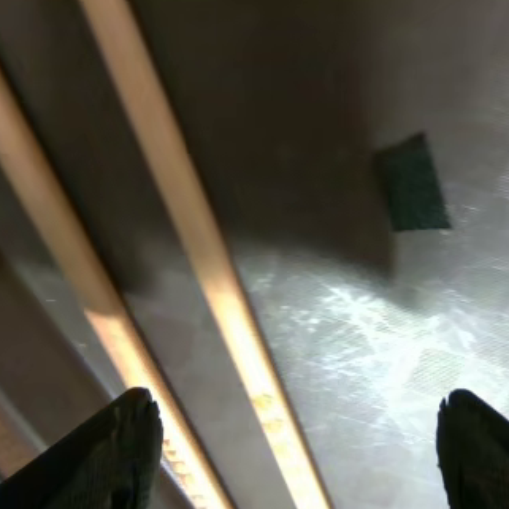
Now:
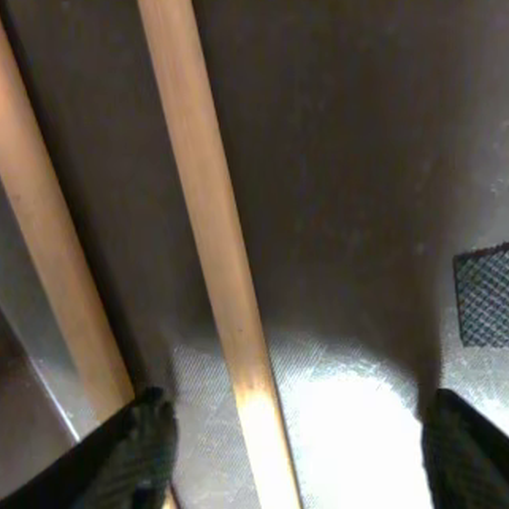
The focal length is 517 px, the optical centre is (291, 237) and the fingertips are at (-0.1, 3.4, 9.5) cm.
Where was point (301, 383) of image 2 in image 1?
[268, 286]
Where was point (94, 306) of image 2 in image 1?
[78, 235]
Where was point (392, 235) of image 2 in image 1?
[316, 145]
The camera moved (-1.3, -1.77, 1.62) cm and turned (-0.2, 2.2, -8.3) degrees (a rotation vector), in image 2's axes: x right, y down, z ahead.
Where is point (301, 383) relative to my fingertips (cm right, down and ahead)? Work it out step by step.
In image 1: (268, 286)
Lens distortion: small
With the camera's turn undone = (268, 286) rotated by (0.2, -2.2, 8.3) degrees = (241, 279)
Parallax in y = 279 - 383 = -104 px
Pixels from centre = 279 - 237 = 42 px
Depth = (focal length * move down - pixels from centre * move ahead) / parallax = (517 * (-1.77) - 42 * 1.62) / (-104) = (-915.09 - 68.04) / (-104) = -983.13 / (-104) = 9.5 cm
Right of the camera = (x - centre x) * depth / focal length = (301 - 291) * 9.5 / 517 = 0.2 cm
Down from the camera = (y - centre y) * depth / focal length = (383 - 237) * 9.5 / 517 = 2.7 cm
Offset = (right, down, depth) - fingertips = (0.2, 2.7, 9.5) - (-0.1, 3.4, 9.5) = (0.3, -0.7, 0.0) cm
If I closed now, would that point be between the fingertips? yes
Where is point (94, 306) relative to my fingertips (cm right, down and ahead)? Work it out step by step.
In image 1: (78, 235)
Lens distortion: small
With the camera's turn undone = (78, 235) rotated by (0.2, -2.2, 8.3) degrees = (57, 200)
Parallax in y = 200 - 306 = -106 px
Pixels from centre = 200 - 237 = -37 px
Depth = (focal length * move down - pixels from centre * move ahead) / parallax = (517 * (-1.77) - (-37) * 1.62) / (-106) = (-915.09 - (-59.94)) / (-106) = -855.15 / (-106) = 8.1 cm
Right of the camera = (x - centre x) * depth / focal length = (94 - 291) * 8.1 / 517 = -3.1 cm
Down from the camera = (y - centre y) * depth / focal length = (306 - 237) * 8.1 / 517 = 1.1 cm
Offset = (right, down, depth) - fingertips = (-3.1, 1.1, 8.1) - (-0.1, 3.4, 9.5) = (-3.0, -2.3, -1.4) cm
If I closed now, would that point be between the fingertips? no
